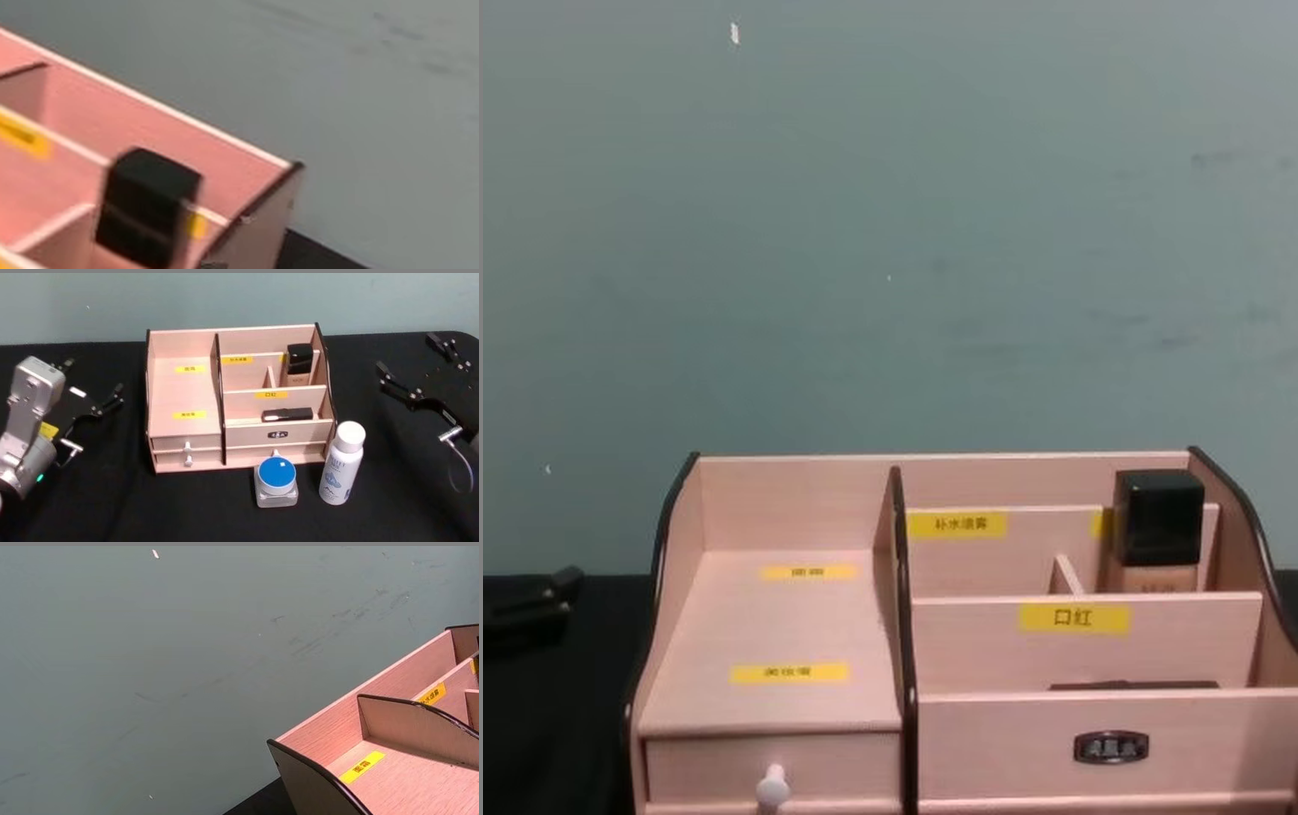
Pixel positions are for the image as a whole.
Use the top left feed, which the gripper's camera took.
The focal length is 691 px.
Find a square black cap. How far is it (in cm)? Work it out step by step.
Position in the image: (146, 208)
Opposite edges: (126, 259), (167, 157)
Apparent size = √((167 − 126)² + (259 − 157)²) = 110 px
Real size ≈ 4.8 cm
Distance = focal length × real size / apparent size = 691 × 4.8 / 110 = 30.2 cm
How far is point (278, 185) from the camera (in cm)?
33.4
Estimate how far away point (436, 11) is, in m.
0.478
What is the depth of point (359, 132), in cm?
52.0
